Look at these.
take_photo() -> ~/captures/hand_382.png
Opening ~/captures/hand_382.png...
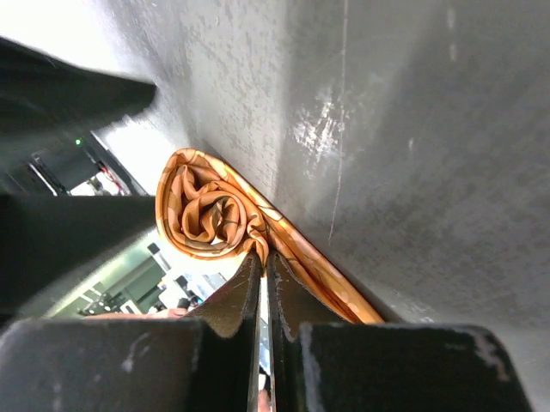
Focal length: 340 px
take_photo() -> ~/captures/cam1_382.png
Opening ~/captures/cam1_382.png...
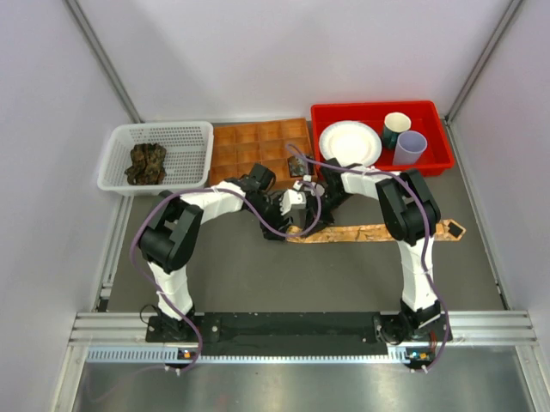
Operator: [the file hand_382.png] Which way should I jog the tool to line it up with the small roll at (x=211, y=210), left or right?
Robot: Left
